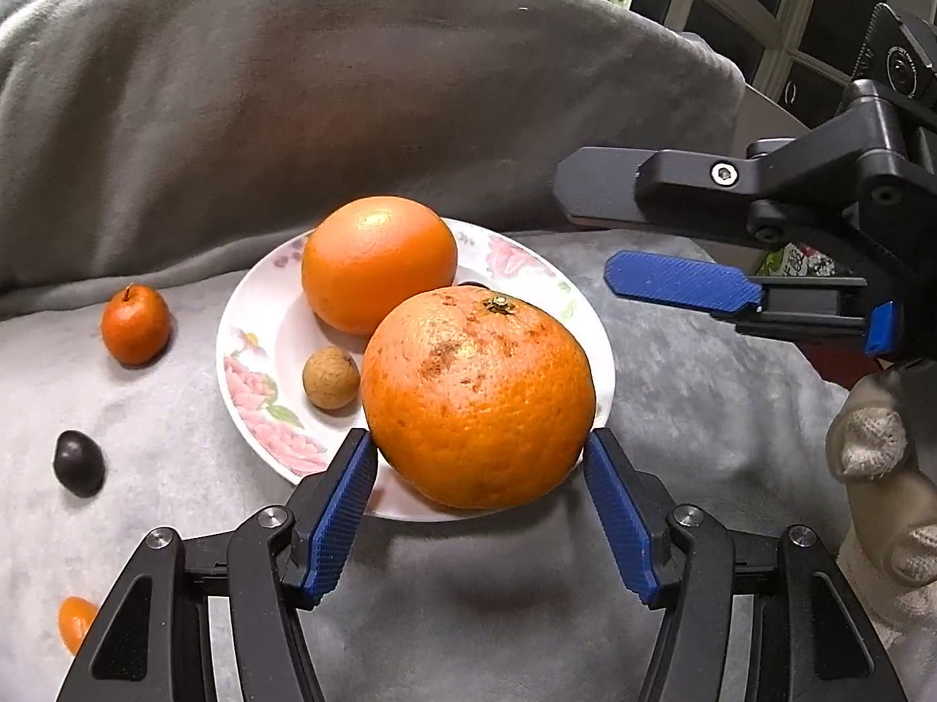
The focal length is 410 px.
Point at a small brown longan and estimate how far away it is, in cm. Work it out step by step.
Pixel: (330, 378)
Edges: (319, 350), (343, 409)
Size in the image = √((343 - 319)² + (409 - 350)²) = 64 px
Actual size ≈ 2.6 cm
Distance from the camera = focal length × actual size / size in the image = 410 × 2.6 / 64 = 16.7 cm
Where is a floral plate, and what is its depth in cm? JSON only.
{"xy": [246, 352], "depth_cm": 15.3}
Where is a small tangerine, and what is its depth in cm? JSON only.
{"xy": [136, 325], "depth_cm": 14.5}
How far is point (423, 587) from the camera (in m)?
0.12
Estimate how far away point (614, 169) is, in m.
0.08
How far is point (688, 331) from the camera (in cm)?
26.6
